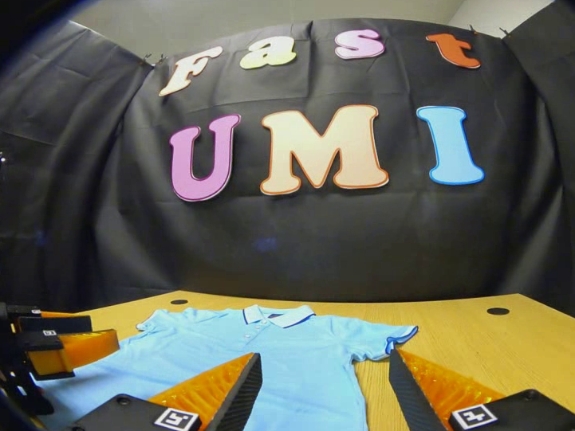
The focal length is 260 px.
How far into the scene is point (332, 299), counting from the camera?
68.0 cm
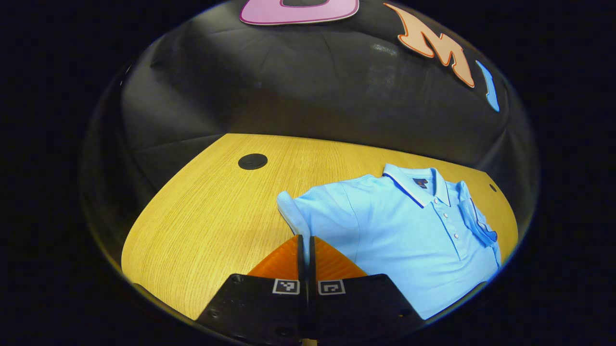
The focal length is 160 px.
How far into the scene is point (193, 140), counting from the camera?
33.4 cm
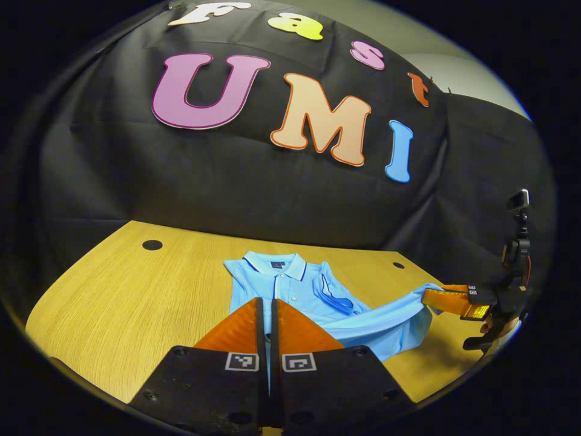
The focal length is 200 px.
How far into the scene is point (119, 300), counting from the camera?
18.9 cm
